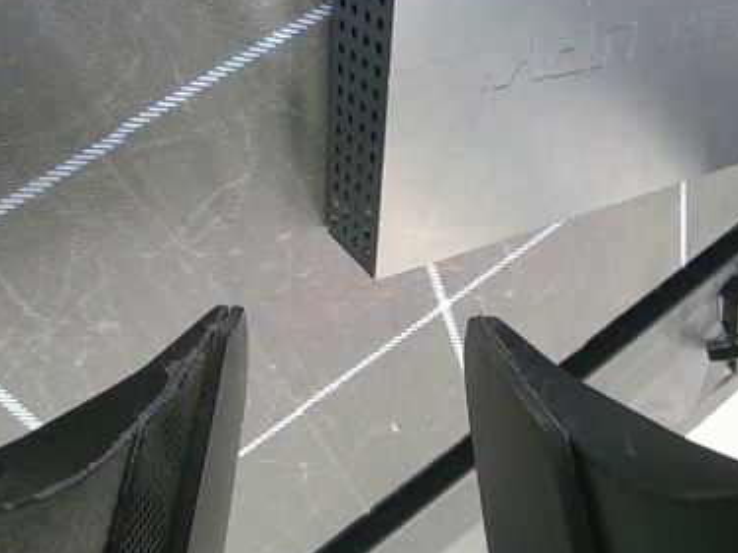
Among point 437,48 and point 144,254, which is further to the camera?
point 144,254

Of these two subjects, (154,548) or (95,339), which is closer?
(154,548)

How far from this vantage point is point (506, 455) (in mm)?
107

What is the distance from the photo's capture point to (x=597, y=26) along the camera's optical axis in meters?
0.17

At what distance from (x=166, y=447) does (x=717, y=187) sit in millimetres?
264

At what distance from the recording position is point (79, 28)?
0.14m

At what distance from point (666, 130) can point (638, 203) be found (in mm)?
62

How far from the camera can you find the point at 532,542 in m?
0.09

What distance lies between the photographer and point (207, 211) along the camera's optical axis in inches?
6.99

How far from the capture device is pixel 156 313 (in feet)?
0.61

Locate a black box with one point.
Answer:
(607,8)

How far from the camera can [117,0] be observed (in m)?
0.14

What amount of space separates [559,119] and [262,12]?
76mm

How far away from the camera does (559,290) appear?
0.899 ft

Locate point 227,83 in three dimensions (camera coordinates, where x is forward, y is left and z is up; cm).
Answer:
(16.2, 3.0, 4.1)

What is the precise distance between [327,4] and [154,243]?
0.07 metres

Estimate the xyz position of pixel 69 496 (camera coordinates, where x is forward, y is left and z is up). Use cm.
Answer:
(6.3, 2.4, -1.8)

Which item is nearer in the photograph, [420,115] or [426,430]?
[420,115]
